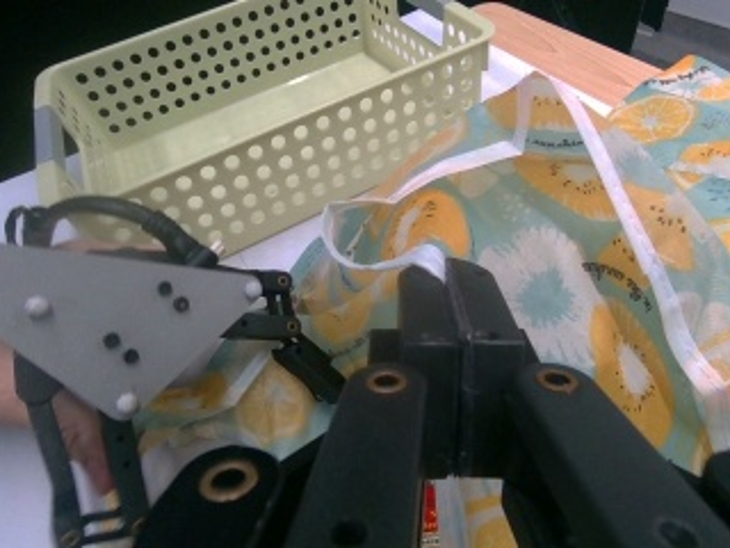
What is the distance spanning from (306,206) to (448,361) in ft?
0.92

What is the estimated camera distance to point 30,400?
0.18 metres

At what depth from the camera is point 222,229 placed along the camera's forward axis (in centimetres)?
32.6

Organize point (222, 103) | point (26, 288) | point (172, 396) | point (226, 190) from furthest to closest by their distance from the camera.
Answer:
1. point (222, 103)
2. point (226, 190)
3. point (172, 396)
4. point (26, 288)

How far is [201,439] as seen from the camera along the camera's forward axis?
0.25 metres

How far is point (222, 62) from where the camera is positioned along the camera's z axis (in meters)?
0.45

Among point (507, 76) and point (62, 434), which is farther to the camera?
point (507, 76)

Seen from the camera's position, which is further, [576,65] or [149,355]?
[576,65]

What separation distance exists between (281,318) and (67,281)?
0.318ft

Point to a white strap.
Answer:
(596, 147)

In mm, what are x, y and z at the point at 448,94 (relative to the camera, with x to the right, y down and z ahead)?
(57, -123, 337)

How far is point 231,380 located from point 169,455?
1.88 inches

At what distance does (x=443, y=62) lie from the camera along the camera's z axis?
12.29 inches

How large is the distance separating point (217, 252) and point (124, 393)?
17.6cm

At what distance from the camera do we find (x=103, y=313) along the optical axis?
16.1 centimetres

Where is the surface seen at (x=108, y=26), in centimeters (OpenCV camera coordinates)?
(-27.0, -26.1, 53.6)

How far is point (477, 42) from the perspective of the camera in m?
0.31

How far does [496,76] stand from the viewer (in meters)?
0.44
